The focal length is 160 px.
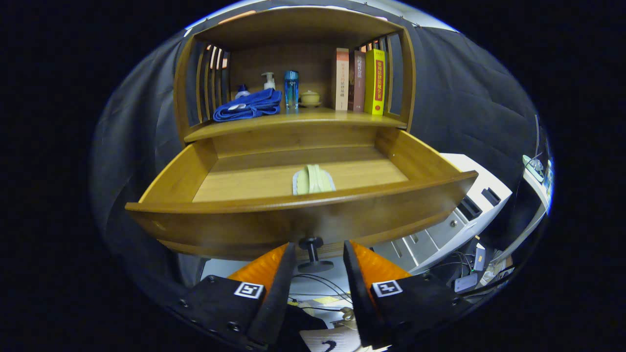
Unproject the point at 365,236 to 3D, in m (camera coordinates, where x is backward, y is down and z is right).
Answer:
(-0.192, 0.081, 0.062)

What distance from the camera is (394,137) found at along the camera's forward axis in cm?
37.6

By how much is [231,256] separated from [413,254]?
541 mm

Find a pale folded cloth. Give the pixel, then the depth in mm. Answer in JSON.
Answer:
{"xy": [313, 179], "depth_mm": 275}

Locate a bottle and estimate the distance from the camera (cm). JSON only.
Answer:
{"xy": [292, 89], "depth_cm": 50.1}

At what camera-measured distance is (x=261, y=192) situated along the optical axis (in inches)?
12.11

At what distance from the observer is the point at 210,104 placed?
0.362 m

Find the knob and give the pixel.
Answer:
(312,254)

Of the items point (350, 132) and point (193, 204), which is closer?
point (193, 204)

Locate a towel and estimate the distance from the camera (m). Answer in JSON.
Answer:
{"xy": [248, 106], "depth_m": 0.352}

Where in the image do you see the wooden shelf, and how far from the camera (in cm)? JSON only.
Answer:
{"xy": [293, 120], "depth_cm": 31.2}

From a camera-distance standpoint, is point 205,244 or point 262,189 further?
point 262,189

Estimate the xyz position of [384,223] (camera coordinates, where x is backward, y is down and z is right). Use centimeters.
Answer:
(-18.3, 5.9, 8.4)

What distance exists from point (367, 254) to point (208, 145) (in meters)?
0.461

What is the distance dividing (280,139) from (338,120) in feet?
0.628

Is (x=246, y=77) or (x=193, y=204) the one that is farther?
(x=246, y=77)

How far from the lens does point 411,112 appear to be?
12.25 inches

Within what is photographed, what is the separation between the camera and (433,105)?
0.819 m

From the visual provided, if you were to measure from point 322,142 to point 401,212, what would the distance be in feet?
1.151

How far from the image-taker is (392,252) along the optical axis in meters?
0.543

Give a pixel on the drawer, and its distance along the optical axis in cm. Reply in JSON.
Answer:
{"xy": [303, 215], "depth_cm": 14.2}

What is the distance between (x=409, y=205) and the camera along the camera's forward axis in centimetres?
16.8

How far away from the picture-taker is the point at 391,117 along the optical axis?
1.290ft
